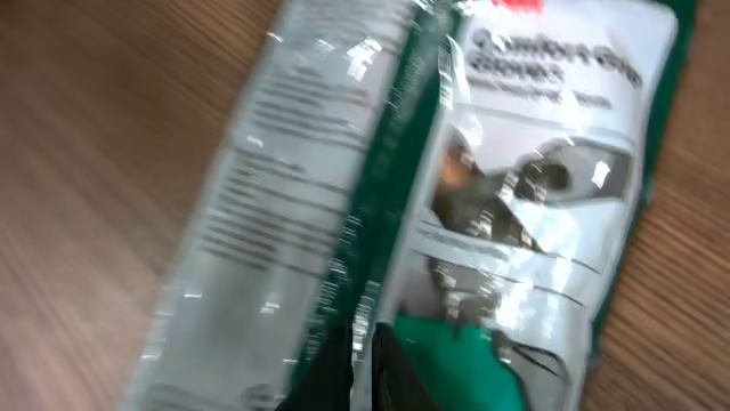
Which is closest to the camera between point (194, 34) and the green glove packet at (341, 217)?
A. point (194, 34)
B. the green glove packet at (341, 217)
B
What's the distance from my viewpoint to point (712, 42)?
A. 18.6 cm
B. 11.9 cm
B
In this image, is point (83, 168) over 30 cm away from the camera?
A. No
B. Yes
A
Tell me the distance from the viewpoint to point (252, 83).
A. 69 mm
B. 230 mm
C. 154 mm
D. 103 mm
C
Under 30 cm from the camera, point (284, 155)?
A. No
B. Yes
B
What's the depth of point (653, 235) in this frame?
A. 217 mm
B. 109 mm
B
